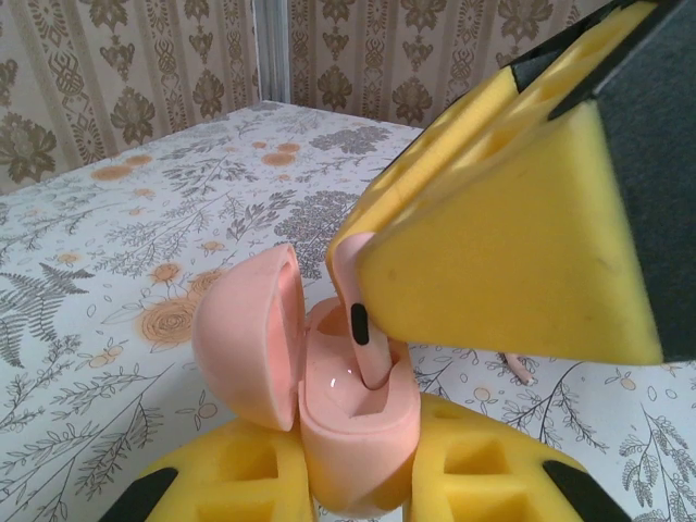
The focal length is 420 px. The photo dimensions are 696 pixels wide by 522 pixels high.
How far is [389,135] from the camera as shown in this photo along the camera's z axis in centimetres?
59.6

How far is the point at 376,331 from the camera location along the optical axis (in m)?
0.074

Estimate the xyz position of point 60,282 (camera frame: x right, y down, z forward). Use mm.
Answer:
(-208, 15, 300)

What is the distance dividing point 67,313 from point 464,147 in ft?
0.934

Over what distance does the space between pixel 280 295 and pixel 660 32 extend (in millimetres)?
64

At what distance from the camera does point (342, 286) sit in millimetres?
75

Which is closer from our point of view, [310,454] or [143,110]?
[310,454]

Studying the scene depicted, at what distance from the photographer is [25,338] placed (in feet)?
0.835

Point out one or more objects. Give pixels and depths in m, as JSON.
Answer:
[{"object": "pale pink charging case", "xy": [359, 434], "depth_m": 0.062}]

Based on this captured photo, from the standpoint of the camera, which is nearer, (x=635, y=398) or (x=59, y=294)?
(x=635, y=398)

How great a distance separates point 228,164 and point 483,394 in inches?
14.90

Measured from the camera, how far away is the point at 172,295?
0.294 metres

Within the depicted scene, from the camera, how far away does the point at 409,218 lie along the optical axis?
0.062 m

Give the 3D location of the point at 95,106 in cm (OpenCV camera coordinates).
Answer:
(-30.5, -18.5, 49.9)

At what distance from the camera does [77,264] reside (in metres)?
0.318

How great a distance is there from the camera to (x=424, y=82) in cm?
65.5

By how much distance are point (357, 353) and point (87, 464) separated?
187mm

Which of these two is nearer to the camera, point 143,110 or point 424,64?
point 143,110
